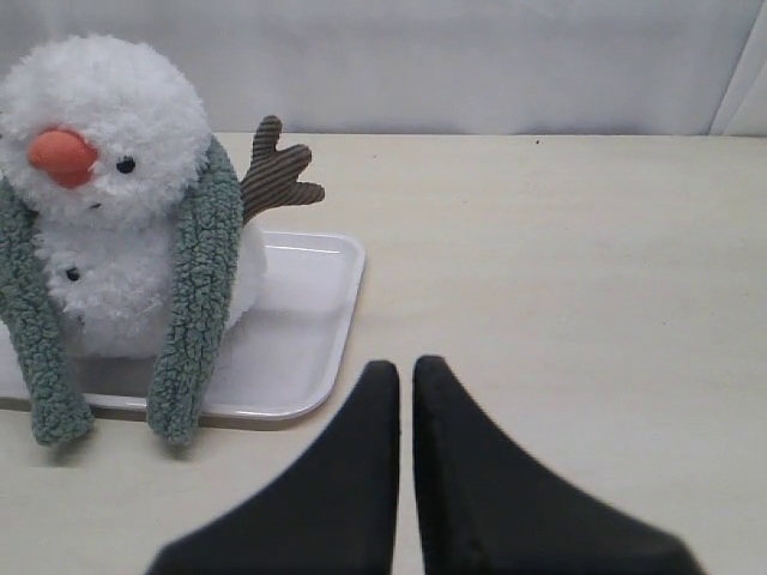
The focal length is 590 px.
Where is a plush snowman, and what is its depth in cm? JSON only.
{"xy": [115, 133], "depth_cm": 28.4}
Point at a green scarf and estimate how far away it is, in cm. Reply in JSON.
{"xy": [197, 288], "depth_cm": 30.6}
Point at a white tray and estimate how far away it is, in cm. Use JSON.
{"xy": [300, 336], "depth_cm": 40.2}
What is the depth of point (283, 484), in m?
0.072
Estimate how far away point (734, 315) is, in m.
0.423
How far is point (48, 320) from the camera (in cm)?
31.0
